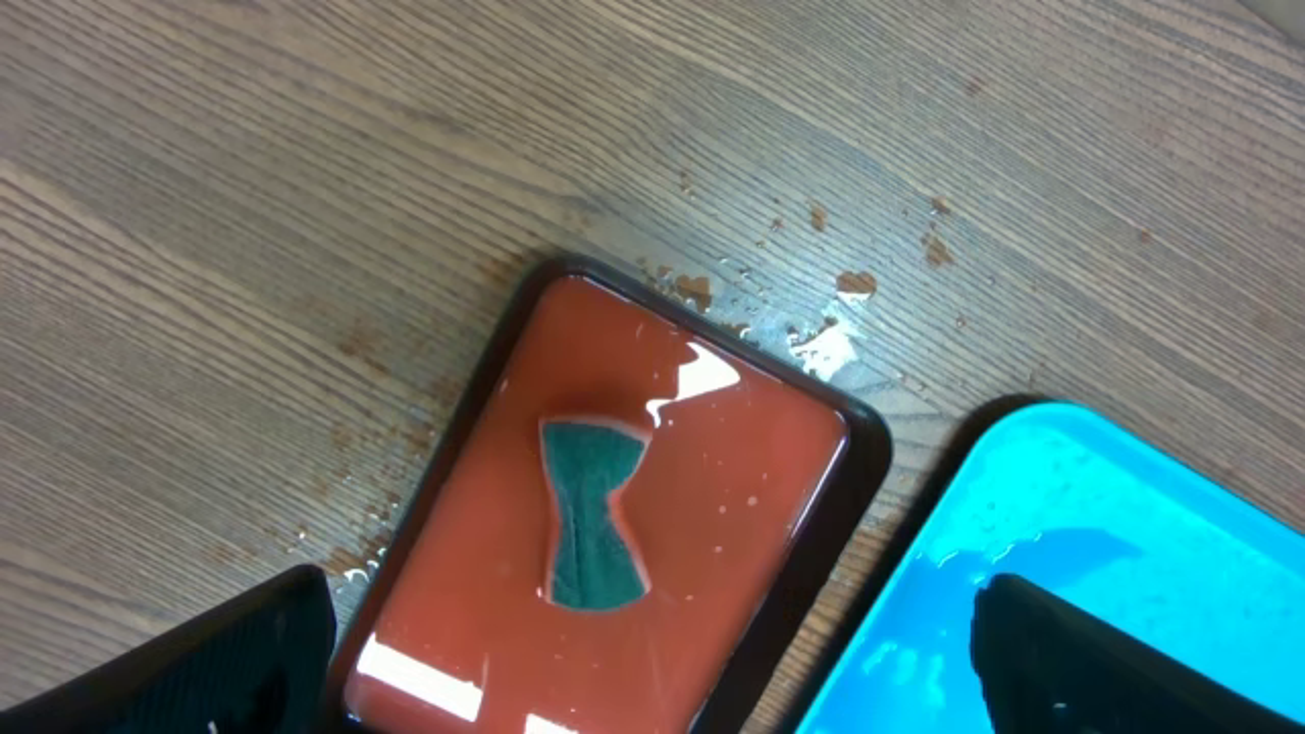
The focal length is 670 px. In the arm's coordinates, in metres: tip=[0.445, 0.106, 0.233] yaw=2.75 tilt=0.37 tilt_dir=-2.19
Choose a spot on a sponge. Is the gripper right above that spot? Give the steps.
Sponge: at (596, 447)
Spot straight below the gripper: (611, 393)
Offset right in the image ≈ -0.007 m
Offset up in the image ≈ -0.021 m
Image right, in the arm's axes = (cos(yaw), sin(yaw)) = (cos(2.75), sin(2.75)) = (-0.924, 0.382)
Image up, in the arm's axes = (-sin(yaw), cos(yaw)) = (-0.382, -0.924)
Move = offset right · image right + offset up · image up = -0.007 · (-0.924, 0.382) + (-0.021) · (-0.382, -0.924) = (0.014, 0.017) m
New position = tip + move = (0.445, 0.106) + (0.014, 0.017) = (0.459, 0.123) m
Length of the move = √(0.014² + 0.017²) = 0.022 m
Lined up (within 0.02 m)? 0.022 ≥ 0.02, so no
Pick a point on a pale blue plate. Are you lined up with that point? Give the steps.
Pale blue plate: at (1071, 510)
Spot straight below the gripper: (611, 393)
Offset right in the image ≈ 0.247 m
Offset up in the image ≈ -0.064 m
Image right, in the arm's axes = (cos(yaw), sin(yaw)) = (cos(2.75), sin(2.75)) = (-0.924, 0.382)
Image up, in the arm's axes = (-sin(yaw), cos(yaw)) = (-0.382, -0.924)
Move = offset right · image right + offset up · image up = 0.247 · (-0.924, 0.382) + (-0.064) · (-0.382, -0.924) = (-0.204, 0.153) m
New position = tip + move = (0.445, 0.106) + (-0.204, 0.153) = (0.241, 0.259) m
Length of the move = √((-0.204)² + 0.153²) = 0.255 m
Lined up (within 0.02 m)? 0.255 ≥ 0.02, so no
